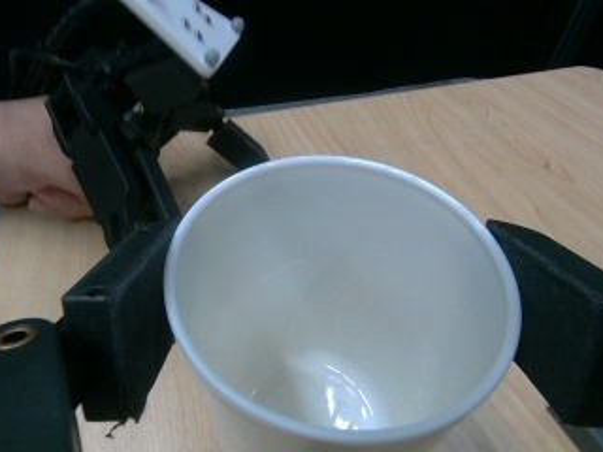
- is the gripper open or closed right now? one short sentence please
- it's open, with its jaws spread apart on either side of the white cup.
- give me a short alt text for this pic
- robot gripper around a white cup on a wooden table
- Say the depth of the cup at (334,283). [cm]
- 13.2 cm
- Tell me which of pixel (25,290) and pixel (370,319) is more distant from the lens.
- pixel (25,290)
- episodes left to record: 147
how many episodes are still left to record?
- 147 episodes
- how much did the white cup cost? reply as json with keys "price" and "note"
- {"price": null, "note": "can't tell the price from a photo"}
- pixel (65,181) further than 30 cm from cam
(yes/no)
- no
